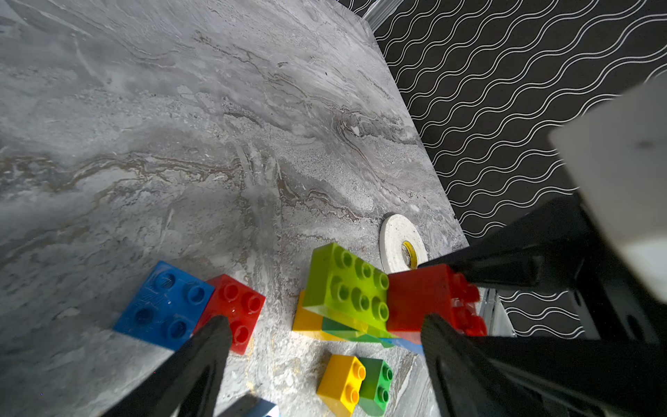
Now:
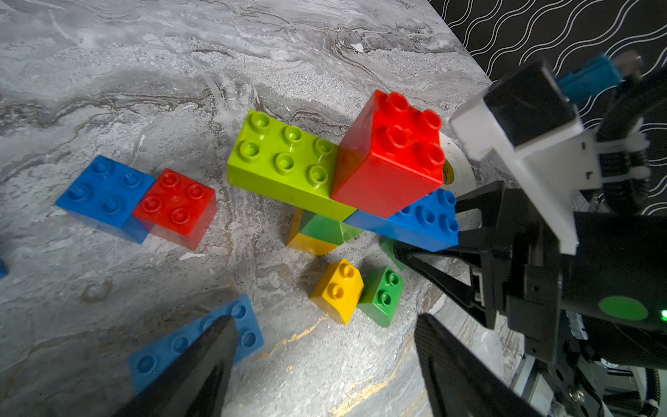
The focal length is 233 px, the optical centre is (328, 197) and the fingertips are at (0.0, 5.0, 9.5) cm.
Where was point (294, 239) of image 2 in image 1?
[309, 332]
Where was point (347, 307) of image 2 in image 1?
[354, 406]
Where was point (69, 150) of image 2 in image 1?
[87, 225]
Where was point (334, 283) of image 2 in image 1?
[350, 385]
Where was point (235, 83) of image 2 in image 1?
[261, 155]
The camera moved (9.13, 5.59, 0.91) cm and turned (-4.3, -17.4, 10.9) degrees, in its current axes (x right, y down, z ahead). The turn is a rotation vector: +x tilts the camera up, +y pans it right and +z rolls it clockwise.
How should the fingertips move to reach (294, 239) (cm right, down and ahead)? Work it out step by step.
Match in image 1: (309, 332)
Lens distortion: small
Without the rotation = (309, 332) rotated by (4.3, 17.4, -10.9) degrees = (404, 309)
Parallax in x = 404 − 294 = 110 px
Pixels from centre = 404 − 328 = 76 px
Depth = (focal length × move right − pixels from centre × move ahead) / parallax = (233 × 9.13 − 76 × 0.91) / 110 = (2127.29 − 69.16) / 110 = 2058.13 / 110 = 18.7 cm
Right of the camera ≈ -2.7 cm
Down from the camera ≈ 3.2 cm
From the fingertips = (right, down, depth) − fingertips = (-2.7, 3.2, 18.7) − (0.0, 5.0, 9.5) = (-2.7, -1.8, 9.2) cm
Between the fingers? no
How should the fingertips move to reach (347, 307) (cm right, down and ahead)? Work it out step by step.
Match in image 1: (354, 406)
Lens distortion: small
Without the rotation = (354, 406) rotated by (4.3, 17.4, -10.9) degrees = (467, 381)
Parallax in x = 467 − 347 = 120 px
Pixels from centre = 467 − 328 = 139 px
Depth = (focal length × move right − pixels from centre × move ahead) / parallax = (233 × 9.13 − 139 × 0.91) / 120 = (2127.29 − 126.49) / 120 = 2000.8 / 120 = 16.7 cm
Right of the camera ≈ 1.4 cm
Down from the camera ≈ 7.4 cm
From the fingertips = (right, down, depth) − fingertips = (1.4, 7.4, 16.7) − (0.0, 5.0, 9.5) = (1.4, 2.4, 7.2) cm
Between the fingers? no
